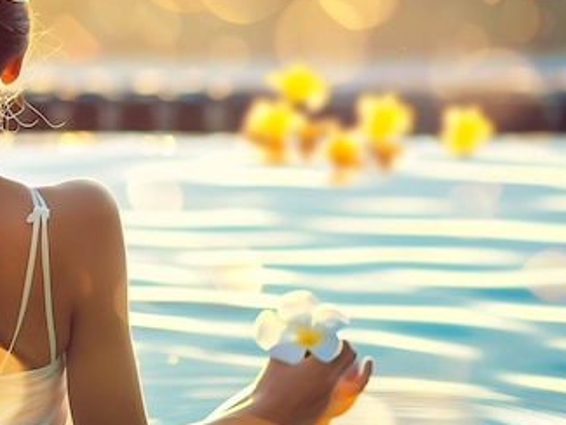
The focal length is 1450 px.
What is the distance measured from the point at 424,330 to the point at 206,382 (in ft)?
2.28

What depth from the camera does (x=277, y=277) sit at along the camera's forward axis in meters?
4.00

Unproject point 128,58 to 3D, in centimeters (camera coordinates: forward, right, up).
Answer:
(2040, -218, 218)

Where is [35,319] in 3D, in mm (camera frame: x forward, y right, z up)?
(1646, -282, -122)

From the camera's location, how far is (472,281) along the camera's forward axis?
3.97 m

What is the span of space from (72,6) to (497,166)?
1211 centimetres

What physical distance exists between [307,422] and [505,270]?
215 cm

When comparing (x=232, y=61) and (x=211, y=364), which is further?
(x=232, y=61)

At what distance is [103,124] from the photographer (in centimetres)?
707

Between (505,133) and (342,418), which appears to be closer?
(342,418)

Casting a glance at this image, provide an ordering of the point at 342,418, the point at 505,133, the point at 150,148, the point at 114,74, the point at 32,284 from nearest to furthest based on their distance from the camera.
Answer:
the point at 32,284
the point at 342,418
the point at 150,148
the point at 505,133
the point at 114,74

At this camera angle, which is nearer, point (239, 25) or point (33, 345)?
point (33, 345)

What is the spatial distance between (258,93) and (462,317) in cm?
398

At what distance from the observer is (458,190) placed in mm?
5424

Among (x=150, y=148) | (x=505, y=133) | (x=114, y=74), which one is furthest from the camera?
(x=114, y=74)

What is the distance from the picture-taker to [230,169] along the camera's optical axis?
568 cm

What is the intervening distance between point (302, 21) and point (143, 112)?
1470cm

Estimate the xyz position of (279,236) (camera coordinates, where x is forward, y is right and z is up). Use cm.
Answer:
(460, -1, -7)

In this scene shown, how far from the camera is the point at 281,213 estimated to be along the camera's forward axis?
4.91 metres

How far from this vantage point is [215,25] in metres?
19.1

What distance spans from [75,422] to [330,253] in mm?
2622

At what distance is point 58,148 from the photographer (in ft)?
19.2

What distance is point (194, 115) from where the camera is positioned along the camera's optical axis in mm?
7198
